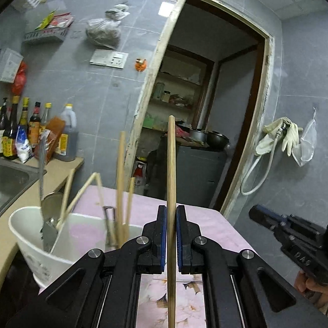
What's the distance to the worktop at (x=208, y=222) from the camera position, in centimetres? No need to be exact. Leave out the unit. 44
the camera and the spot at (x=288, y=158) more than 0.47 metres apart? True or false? True
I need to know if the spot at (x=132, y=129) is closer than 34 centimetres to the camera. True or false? False
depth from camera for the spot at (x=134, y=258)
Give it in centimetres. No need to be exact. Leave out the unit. 6
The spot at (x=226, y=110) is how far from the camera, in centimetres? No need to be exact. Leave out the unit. 148
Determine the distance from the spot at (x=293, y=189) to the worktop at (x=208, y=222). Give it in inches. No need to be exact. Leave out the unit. 23
